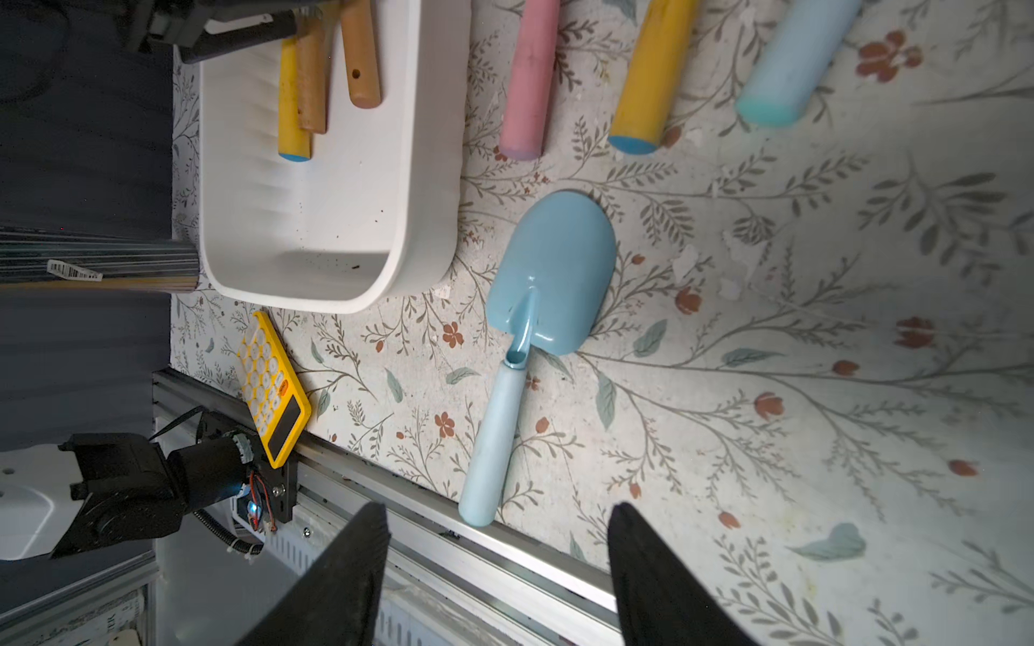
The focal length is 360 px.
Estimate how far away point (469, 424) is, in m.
0.260
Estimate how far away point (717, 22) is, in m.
0.178
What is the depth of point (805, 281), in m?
0.162
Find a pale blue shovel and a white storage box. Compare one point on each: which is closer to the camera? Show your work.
Pale blue shovel: pixel (551, 281), depth ≈ 20.6 cm
White storage box: pixel (332, 232), depth ≈ 32.6 cm
Comparison: 20.6 < 32.6
Answer: pale blue shovel
